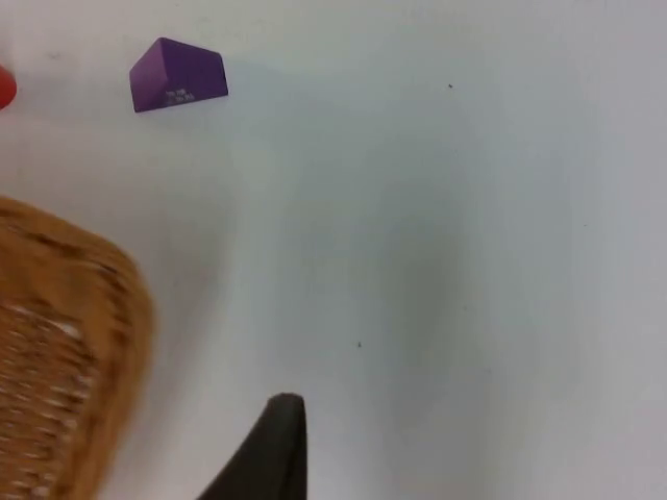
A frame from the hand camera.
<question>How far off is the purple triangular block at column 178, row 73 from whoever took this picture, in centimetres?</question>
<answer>37.0 centimetres</answer>
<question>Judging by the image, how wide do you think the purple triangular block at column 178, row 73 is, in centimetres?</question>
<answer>3.8 centimetres</answer>
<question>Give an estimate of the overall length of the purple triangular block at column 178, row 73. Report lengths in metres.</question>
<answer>0.059 metres</answer>
